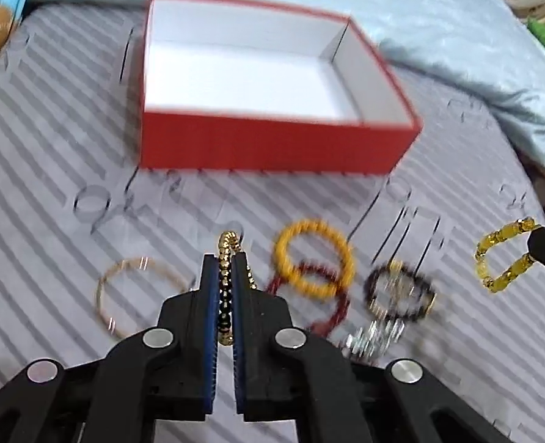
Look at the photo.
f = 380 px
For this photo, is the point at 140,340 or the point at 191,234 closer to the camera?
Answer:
the point at 140,340
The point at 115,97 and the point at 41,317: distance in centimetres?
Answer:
20.2 centimeters
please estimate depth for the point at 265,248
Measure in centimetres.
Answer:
26.9 centimeters
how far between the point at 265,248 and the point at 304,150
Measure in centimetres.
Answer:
8.1 centimeters
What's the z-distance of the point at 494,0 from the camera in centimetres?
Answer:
91.8 centimeters
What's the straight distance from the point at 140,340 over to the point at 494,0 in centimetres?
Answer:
135.2 centimeters
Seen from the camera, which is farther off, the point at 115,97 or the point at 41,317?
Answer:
the point at 115,97
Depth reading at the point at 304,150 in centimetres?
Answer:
28.6 centimeters
